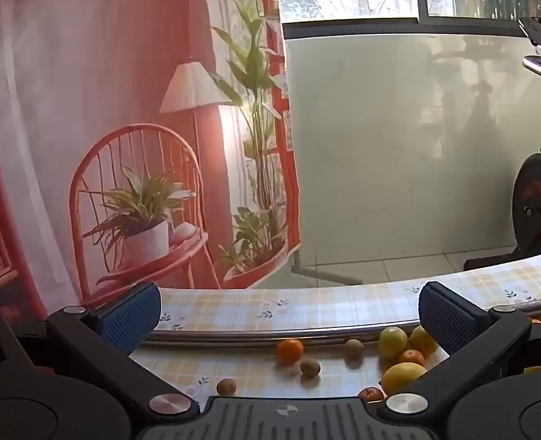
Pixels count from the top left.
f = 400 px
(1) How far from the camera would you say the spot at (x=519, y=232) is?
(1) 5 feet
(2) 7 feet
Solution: (1) 5 feet
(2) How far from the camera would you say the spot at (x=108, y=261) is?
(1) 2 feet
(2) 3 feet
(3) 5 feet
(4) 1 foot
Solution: (2) 3 feet
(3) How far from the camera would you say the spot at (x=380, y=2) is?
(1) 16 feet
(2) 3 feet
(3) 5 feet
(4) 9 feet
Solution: (3) 5 feet
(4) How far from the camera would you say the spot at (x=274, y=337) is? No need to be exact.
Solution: 2 feet.
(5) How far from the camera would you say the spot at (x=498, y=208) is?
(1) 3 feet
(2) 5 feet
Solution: (2) 5 feet
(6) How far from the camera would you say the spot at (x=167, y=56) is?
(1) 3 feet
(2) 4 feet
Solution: (1) 3 feet
